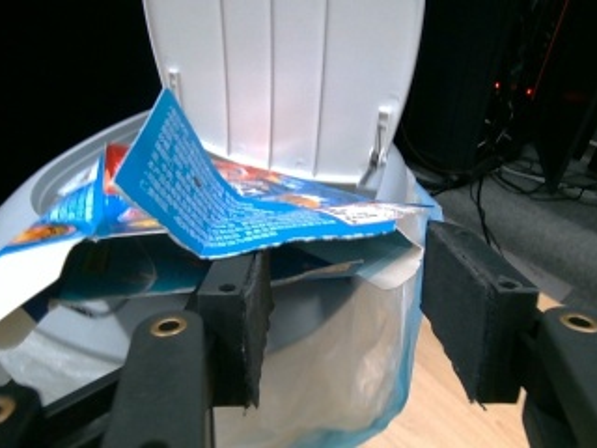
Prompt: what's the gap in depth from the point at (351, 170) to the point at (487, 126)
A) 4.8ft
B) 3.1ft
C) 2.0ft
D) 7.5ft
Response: A

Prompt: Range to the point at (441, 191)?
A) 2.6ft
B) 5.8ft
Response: B

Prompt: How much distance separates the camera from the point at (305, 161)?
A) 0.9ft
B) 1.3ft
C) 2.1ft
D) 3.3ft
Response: A

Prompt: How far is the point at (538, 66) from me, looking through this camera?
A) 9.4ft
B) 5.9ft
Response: B

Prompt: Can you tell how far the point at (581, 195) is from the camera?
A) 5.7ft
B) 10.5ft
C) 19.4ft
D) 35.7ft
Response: A

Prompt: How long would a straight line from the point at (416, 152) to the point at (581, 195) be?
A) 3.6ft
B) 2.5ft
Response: B

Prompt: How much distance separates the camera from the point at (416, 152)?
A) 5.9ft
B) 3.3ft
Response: A

